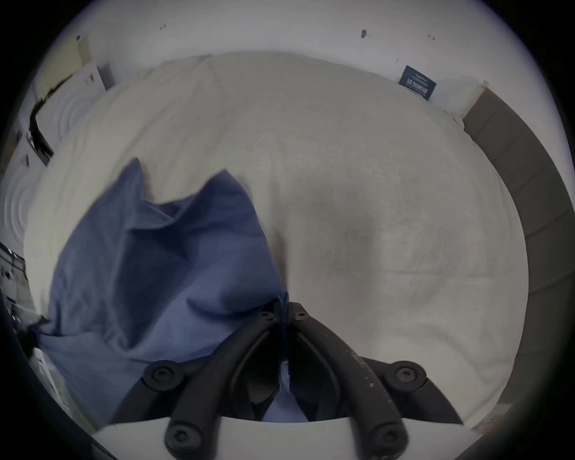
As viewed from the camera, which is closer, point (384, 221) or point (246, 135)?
point (384, 221)

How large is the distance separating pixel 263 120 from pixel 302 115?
2.23 inches

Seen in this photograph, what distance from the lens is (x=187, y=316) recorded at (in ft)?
0.35

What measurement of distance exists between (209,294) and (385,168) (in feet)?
0.74

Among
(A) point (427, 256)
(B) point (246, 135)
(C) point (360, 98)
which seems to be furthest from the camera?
(C) point (360, 98)

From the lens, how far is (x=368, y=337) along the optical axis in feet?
0.37

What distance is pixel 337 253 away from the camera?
13.7cm

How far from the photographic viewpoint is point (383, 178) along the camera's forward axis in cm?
17.0

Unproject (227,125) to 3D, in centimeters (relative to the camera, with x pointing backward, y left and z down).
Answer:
(-18.4, 7.8, -13.7)

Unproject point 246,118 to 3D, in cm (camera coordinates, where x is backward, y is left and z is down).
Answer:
(-19.1, 5.5, -14.9)

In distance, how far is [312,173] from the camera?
163 mm

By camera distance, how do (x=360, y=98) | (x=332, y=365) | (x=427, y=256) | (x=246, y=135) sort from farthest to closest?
(x=360, y=98), (x=246, y=135), (x=427, y=256), (x=332, y=365)

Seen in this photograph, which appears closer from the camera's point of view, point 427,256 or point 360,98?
point 427,256

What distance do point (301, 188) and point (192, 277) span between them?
4.87 inches

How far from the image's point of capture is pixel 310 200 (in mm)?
152

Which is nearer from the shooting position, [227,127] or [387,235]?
[387,235]

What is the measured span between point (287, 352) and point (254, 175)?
0.487 ft

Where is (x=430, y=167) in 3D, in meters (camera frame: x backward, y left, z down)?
(-0.194, -0.226, -0.100)

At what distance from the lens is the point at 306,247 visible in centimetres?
13.6

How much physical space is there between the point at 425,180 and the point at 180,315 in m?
0.32

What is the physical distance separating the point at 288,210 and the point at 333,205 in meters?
0.04

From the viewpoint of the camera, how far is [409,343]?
0.356 ft

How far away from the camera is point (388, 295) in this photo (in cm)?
12.5
